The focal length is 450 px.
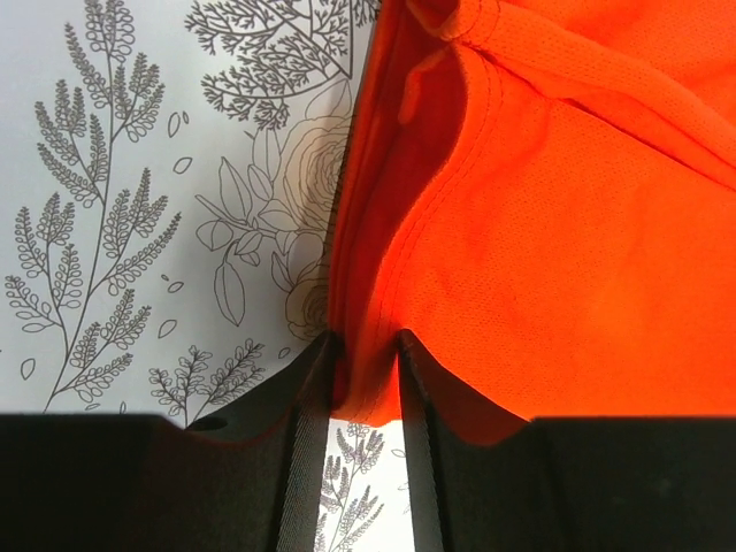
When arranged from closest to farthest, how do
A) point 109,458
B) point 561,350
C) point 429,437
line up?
1. point 109,458
2. point 429,437
3. point 561,350

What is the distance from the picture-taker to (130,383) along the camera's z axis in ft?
0.44

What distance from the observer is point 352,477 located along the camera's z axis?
7.02 inches

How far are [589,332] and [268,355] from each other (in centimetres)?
12.9

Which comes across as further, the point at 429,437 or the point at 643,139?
the point at 643,139

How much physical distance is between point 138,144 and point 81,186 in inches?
0.70

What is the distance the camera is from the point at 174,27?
0.11 metres

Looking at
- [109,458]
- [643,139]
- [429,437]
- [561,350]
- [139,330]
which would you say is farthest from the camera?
[561,350]

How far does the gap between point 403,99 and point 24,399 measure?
0.434 ft

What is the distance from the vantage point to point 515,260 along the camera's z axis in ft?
0.52

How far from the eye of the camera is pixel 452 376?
0.335 ft

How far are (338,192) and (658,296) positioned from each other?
148 mm

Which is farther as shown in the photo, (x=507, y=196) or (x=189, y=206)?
(x=507, y=196)

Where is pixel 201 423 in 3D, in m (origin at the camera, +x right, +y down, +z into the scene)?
(-0.027, 0.023, 0.073)

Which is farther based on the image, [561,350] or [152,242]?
[561,350]

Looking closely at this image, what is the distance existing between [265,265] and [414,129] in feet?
0.19

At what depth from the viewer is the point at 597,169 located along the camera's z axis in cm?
15.6

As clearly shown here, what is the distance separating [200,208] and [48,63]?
4.6cm

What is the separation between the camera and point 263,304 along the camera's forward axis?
5.54 inches

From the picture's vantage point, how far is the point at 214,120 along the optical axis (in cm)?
11.8

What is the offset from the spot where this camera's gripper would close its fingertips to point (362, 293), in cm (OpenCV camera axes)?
(0.0, -1.6, -2.5)

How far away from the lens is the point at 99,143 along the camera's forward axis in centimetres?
11.1

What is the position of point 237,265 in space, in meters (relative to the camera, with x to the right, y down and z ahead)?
(-0.039, -0.005, 0.134)

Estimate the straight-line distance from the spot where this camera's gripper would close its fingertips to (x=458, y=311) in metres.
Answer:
0.03

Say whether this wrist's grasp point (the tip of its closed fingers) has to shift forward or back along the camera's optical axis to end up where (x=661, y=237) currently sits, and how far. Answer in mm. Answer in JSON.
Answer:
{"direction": "forward", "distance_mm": 31}

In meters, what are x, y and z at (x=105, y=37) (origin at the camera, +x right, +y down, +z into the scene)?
(-0.062, -0.057, 0.104)

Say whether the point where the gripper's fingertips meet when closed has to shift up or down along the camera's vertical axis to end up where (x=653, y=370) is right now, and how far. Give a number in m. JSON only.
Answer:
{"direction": "down", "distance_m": 0.023}
